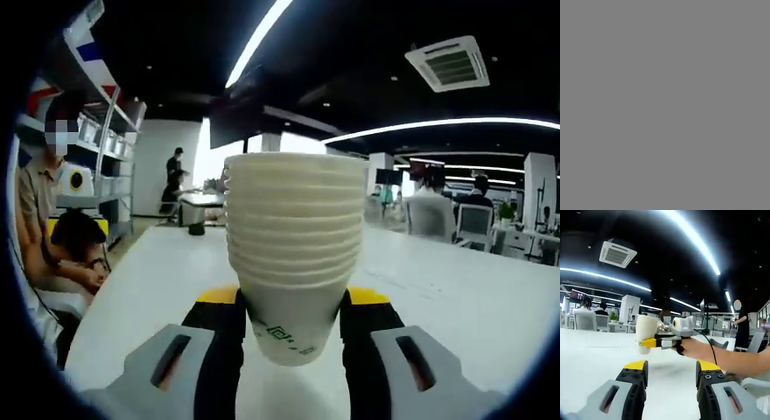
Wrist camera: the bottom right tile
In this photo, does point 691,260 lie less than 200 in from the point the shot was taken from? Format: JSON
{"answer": true}

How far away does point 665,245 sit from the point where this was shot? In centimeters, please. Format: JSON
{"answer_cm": 171.9}

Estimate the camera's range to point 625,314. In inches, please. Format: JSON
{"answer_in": 188.6}

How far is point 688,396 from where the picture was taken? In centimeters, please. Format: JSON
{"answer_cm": 16.1}

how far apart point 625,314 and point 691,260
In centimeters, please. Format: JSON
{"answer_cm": 415.3}

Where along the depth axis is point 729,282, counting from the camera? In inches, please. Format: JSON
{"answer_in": 104.9}

